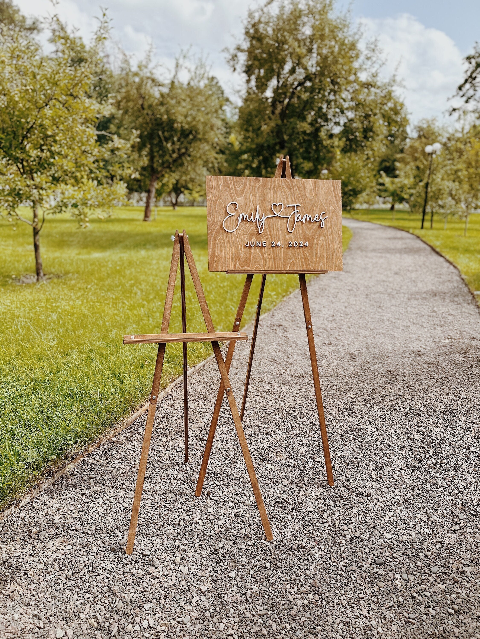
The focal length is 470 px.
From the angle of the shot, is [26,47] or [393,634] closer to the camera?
[393,634]

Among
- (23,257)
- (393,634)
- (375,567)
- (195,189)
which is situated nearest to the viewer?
(393,634)

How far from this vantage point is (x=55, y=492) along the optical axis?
344 cm

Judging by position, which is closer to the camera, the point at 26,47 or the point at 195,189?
the point at 26,47

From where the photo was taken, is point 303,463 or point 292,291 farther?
point 292,291

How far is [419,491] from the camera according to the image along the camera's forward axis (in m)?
3.55

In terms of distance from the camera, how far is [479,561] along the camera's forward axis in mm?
2855

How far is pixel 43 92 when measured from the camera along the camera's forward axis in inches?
385

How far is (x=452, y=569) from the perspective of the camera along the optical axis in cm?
280

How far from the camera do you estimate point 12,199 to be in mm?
9211

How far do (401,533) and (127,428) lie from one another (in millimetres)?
2515

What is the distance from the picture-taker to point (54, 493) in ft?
11.3

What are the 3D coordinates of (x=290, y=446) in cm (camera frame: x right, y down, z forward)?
(45, 114, 416)

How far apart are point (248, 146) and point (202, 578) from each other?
748 inches

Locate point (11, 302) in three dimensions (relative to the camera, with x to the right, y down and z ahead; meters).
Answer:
(-4.23, -0.31, 8.63)

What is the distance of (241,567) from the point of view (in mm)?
2807

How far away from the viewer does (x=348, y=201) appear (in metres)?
35.3

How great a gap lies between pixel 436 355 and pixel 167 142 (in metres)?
22.1

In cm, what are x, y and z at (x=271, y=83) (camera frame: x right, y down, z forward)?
(123, -920, 1817)

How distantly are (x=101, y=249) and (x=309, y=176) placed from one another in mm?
9103

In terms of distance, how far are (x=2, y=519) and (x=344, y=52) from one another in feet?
61.2

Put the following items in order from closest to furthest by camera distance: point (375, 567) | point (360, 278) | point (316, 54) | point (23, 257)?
1. point (375, 567)
2. point (360, 278)
3. point (23, 257)
4. point (316, 54)

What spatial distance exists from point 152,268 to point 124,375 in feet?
27.0
